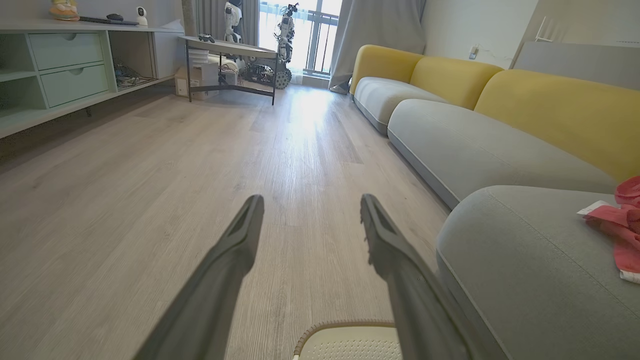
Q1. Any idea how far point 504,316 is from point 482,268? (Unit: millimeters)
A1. distance from point 504,316 to point 482,268 is roughly 101 millimeters

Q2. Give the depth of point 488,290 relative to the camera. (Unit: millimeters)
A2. Point 488,290 sits 516 millimeters from the camera.

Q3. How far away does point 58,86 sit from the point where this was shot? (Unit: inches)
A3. Measured from the camera, point 58,86 is 40.6 inches away.

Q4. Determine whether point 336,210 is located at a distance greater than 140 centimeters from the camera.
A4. No.

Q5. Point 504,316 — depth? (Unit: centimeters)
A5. Point 504,316 lies at roughly 47.1 centimeters from the camera.

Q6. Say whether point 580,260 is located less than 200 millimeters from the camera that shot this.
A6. No.

